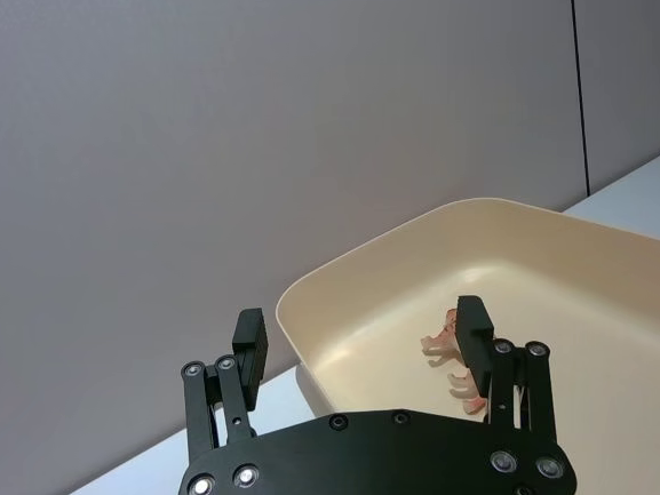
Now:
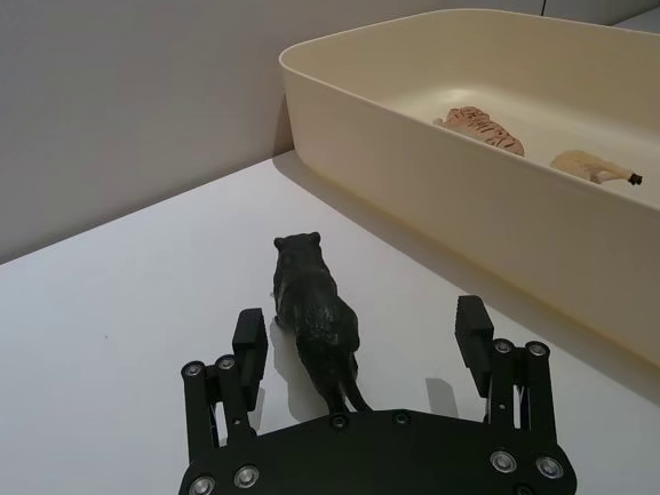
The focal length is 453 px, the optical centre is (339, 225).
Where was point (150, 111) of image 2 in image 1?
[178, 366]
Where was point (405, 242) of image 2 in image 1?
hidden
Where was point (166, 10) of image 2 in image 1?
[179, 296]
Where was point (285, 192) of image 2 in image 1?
[293, 412]
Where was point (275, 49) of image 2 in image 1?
[278, 289]
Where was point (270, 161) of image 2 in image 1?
[293, 372]
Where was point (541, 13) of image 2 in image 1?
[590, 147]
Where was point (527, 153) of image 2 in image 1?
hidden
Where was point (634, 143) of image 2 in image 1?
[653, 337]
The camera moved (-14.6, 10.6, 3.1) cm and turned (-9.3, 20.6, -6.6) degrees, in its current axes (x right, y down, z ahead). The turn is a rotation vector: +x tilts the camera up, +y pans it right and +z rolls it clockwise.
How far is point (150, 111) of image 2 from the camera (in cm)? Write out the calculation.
Match in image 1: (178, 366)
Lens distortion: small
Without the rotation = (178, 366) rotated by (9.3, -20.6, 6.6) degrees = (-47, 278)
Disparity in x = -47 - 150 = -197 px
Pixels from centre = -47 - 339 = -386 px
Depth = (focal length · move right - pixels from centre · move ahead) / disparity = (453 · (-14.6) - (-386) · 3.1) / (-197) = (-6613.8 - (-1196.6)) / (-197) = -5417.2 / (-197) = 27.5 cm
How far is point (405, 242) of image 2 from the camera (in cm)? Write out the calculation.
Match in image 1: hidden, so can't triangulate
Depth by eye ≈ 27.3 cm
